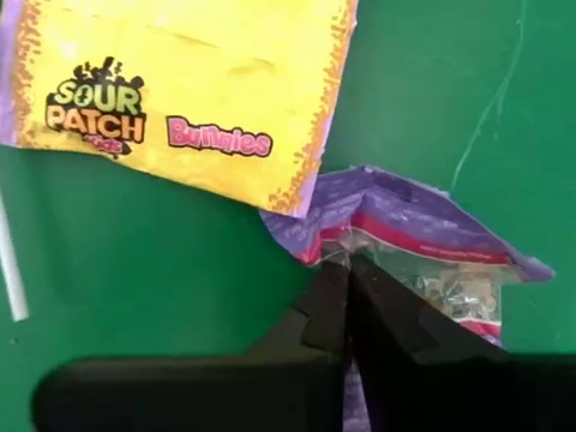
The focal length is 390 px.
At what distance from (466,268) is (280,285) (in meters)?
0.051

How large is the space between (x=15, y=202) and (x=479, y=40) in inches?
4.97

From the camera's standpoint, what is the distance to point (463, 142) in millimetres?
104

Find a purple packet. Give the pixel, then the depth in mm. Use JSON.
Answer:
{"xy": [403, 234], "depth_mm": 102}

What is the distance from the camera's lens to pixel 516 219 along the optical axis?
10.7cm

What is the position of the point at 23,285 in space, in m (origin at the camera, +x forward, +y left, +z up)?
(0.102, 0.067, -0.018)

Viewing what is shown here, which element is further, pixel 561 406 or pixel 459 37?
pixel 459 37

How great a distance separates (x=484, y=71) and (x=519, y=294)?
64 millimetres

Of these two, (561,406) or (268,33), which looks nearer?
(561,406)

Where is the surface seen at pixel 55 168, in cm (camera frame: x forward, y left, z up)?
(9.9, 5.7, 1.2)

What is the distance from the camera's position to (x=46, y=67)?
0.286 ft

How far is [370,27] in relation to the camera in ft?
0.325

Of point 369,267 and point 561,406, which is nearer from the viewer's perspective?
point 561,406

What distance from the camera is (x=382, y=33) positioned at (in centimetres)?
9.9

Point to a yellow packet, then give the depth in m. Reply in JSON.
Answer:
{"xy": [177, 96], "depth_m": 0.089}

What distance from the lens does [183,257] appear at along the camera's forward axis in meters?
0.103

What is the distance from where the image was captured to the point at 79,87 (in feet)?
0.287

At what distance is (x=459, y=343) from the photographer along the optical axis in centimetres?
6.0

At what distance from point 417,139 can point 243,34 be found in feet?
0.169
